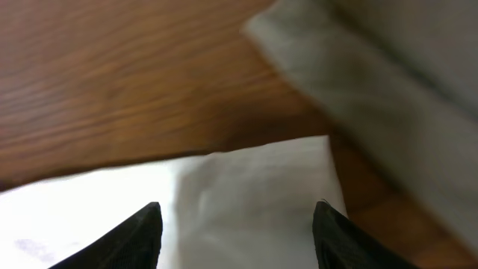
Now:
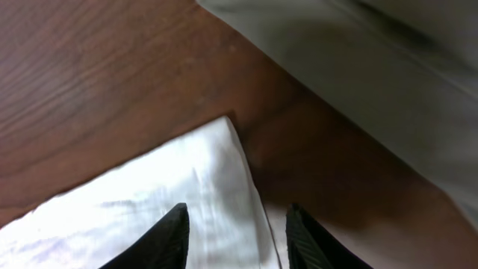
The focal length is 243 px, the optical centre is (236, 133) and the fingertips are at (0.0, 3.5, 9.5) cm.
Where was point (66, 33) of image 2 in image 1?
[105, 65]
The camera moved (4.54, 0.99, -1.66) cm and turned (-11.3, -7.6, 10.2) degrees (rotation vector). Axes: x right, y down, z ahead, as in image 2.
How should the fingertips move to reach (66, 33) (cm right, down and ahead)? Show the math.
Same point in image 1: (105, 65)
Lens distortion: small
Corrected for the turn = (105, 65) rotated by (11.3, 7.6, -10.2) degrees = (123, 39)
Parallax in x = 123 - 66 = 57 px
Pixels from centre = 123 - 236 = -113 px
Depth = (focal length * move right - pixels from centre * move ahead) / parallax = (243 * 4.54 - (-113) * (-1.66)) / 57 = (1103.22 - 187.58) / 57 = 915.64 / 57 = 16.1 cm
Right of the camera = (x - centre x) * depth / focal length = (66 - 236) * 16.1 / 243 = -11.3 cm
Down from the camera = (y - centre y) * depth / focal length = (33 - 133) * 16.1 / 243 = -6.6 cm
Offset = (right, down, depth) - fingertips = (-11.3, -6.6, 16.1) - (0.0, 3.5, 9.5) = (-11.3, -10.1, 6.6) cm
If I closed now, would that point be between the fingertips? no
